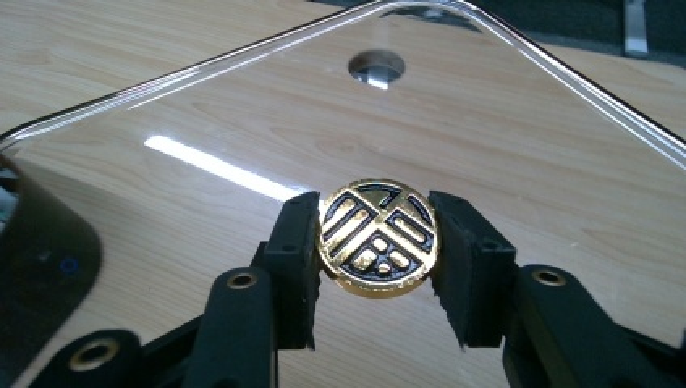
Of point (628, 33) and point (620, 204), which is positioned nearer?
point (620, 204)

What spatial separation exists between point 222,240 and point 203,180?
0.05 m

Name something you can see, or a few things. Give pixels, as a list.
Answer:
- clear lid (500, 146)

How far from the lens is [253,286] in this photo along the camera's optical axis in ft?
0.22

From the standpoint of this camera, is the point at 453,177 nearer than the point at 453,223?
No

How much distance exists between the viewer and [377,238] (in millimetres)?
90

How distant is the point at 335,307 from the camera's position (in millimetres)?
190

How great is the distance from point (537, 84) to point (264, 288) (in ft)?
0.98

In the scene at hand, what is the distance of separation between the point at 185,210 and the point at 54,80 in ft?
0.70

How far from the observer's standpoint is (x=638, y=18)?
140.3cm

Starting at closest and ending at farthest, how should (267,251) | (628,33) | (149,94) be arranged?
(267,251)
(149,94)
(628,33)

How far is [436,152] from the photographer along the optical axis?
24.9cm

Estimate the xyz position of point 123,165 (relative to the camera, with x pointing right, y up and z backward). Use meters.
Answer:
(-0.159, 0.020, -0.254)

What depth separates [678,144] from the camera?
24.4 cm

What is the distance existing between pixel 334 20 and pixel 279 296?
340 mm

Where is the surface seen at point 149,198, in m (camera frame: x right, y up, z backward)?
(-0.130, -0.003, -0.237)

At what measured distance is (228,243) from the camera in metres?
0.21

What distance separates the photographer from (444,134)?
25.8 cm
